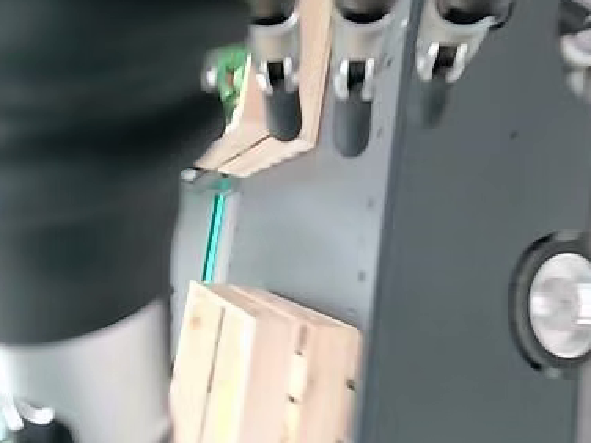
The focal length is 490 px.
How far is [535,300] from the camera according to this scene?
0.407 meters

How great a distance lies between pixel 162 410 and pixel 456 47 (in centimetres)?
11.2

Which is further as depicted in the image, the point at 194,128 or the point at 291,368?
the point at 291,368

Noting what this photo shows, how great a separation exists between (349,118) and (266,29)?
45 mm

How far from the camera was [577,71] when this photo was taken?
47.2cm

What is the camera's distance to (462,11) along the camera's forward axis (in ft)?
0.385

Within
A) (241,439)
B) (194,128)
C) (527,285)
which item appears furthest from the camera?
(527,285)

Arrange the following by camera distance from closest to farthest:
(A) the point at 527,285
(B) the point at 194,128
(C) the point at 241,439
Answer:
1. (B) the point at 194,128
2. (C) the point at 241,439
3. (A) the point at 527,285

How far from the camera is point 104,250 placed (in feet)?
0.212

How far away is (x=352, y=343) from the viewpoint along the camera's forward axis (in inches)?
14.12

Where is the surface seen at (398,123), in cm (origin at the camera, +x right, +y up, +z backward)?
(7.8, 7.4, -38.5)

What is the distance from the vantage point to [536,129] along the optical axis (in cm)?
42.5

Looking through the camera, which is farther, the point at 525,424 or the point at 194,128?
the point at 525,424

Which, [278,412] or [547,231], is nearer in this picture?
[278,412]

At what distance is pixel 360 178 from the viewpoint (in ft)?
1.362

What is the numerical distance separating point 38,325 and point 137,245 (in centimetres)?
1.7

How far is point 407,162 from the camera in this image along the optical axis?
38.0 cm

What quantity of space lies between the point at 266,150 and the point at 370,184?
207mm

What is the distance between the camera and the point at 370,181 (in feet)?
1.308

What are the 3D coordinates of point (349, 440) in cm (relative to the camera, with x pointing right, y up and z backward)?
(3.8, -15.6, -34.5)

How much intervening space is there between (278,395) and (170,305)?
0.283 meters

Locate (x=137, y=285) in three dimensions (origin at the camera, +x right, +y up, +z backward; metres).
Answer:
(-0.023, -0.009, -0.071)

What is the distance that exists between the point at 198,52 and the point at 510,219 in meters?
0.391
